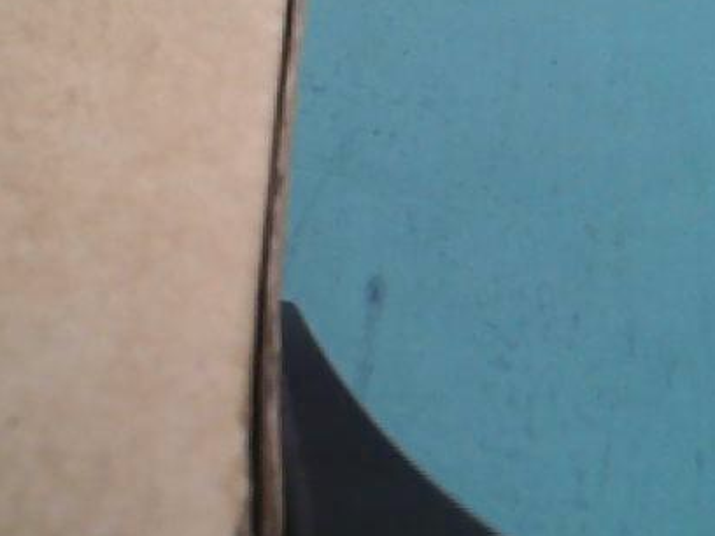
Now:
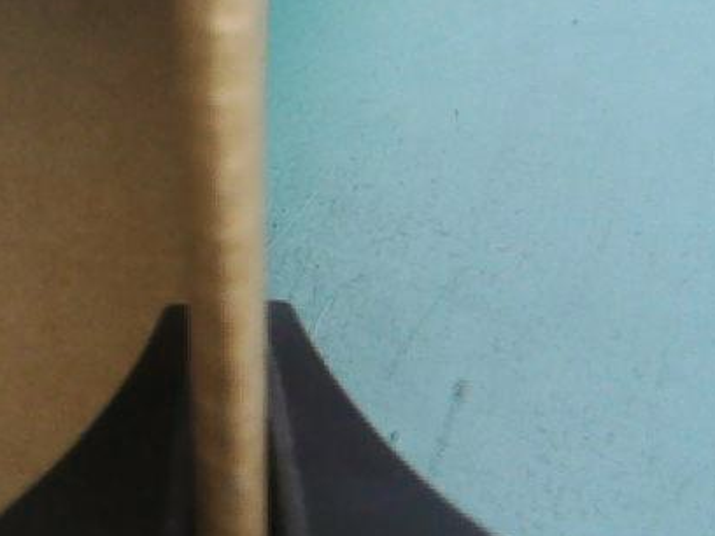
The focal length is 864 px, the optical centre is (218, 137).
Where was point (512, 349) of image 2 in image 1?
[433, 226]
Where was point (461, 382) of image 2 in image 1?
[375, 280]
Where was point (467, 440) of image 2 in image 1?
[397, 359]
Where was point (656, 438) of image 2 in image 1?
[629, 311]
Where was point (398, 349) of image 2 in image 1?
[284, 250]
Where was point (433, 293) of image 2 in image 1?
[319, 168]
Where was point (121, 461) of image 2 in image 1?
on the gripper
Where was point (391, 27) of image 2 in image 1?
out of view
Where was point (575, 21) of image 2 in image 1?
out of view
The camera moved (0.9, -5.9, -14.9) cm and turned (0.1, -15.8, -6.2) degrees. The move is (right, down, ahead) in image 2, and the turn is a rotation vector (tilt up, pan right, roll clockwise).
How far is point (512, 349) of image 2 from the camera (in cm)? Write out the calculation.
In image 1: (433, 226)
Lens distortion: small
Corrected for the turn = (433, 226) rotated by (-0.1, 15.8, 6.2) degrees = (699, 277)
Parallax in x = 699 − 512 = 187 px
Pixels from centre = 699 − 218 = 481 px
Depth = (focal length × move right − pixels from centre × move ahead) ÷ parallax = (864 × 0.9 − 481 × (-14.9)) ÷ 187 = (777.6 − (-7166.9)) ÷ 187 = 7944.5 ÷ 187 = 42.5 cm
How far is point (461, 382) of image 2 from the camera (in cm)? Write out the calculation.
In image 1: (375, 280)
Lens distortion: small
Corrected for the turn = (375, 280) rotated by (-0.1, 15.8, 6.2) degrees = (622, 326)
Parallax in x = 622 − 461 = 161 px
Pixels from centre = 622 − 218 = 404 px
Depth = (focal length × move right − pixels from centre × move ahead) ÷ parallax = (864 × 0.9 − 404 × (-14.9)) ÷ 161 = (777.6 − (-6019.6)) ÷ 161 = 6797.2 ÷ 161 = 42.2 cm
